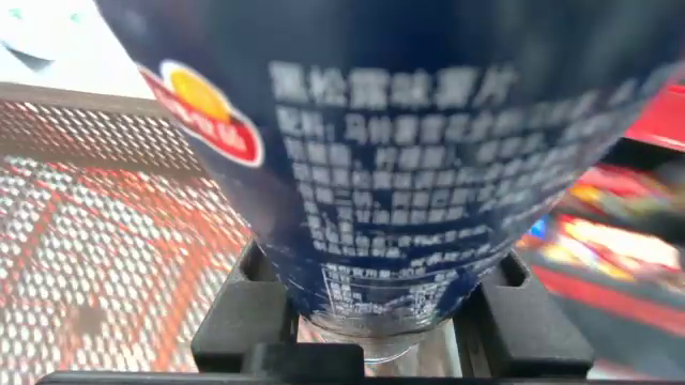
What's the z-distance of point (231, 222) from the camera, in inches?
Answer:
13.2 in.
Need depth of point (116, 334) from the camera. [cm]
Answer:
29.5 cm.
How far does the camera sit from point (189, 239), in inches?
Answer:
13.0 in.
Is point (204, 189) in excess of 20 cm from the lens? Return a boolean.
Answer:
True
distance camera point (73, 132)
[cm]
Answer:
32.1 cm.
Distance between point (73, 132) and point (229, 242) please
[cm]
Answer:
17.7 cm.
